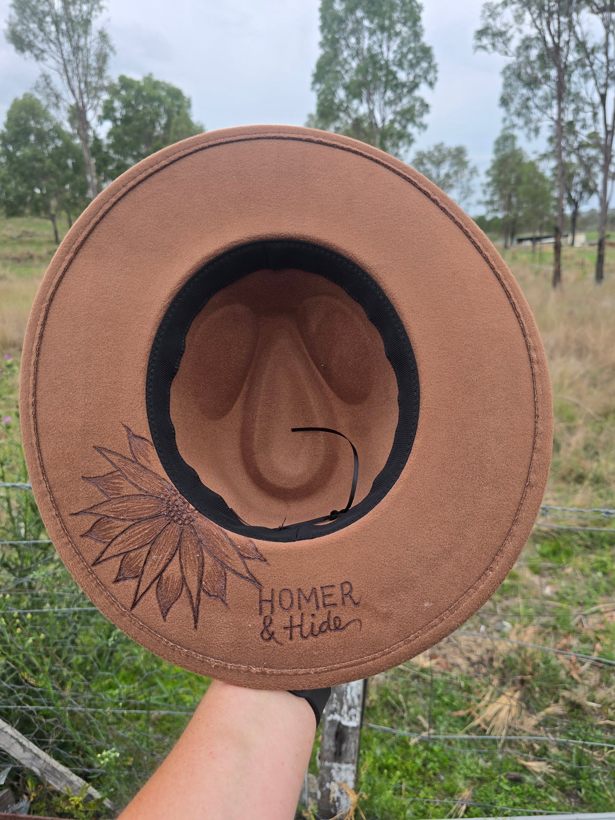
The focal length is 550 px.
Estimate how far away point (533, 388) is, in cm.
33.0
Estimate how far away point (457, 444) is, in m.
0.327
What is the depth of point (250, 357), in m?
0.433
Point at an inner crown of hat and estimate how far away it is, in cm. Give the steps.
Location: (280, 384)
Endpoints: (268, 238), (293, 539)
Span in pixels = √((293 - 268)² + (539 - 238)²) = 302 px
Real span ≈ 22.2 cm
Distance from the camera = focal length × real span / span in pixels = 550 × 22.2 / 302 = 40.4 cm
